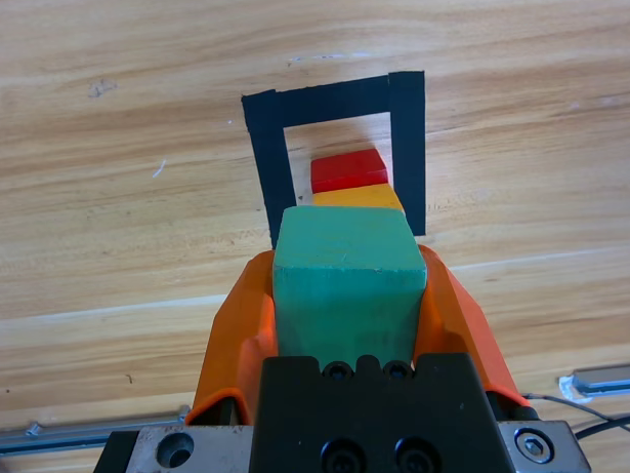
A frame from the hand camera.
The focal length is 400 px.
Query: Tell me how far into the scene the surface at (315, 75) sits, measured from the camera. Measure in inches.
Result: 8.7 in
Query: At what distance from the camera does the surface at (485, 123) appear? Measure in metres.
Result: 0.235 m
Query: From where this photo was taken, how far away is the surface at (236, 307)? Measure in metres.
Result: 0.109 m
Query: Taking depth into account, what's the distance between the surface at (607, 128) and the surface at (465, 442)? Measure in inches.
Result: 9.8 in
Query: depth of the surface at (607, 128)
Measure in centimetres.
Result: 23.7 cm
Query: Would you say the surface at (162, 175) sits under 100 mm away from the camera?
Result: no
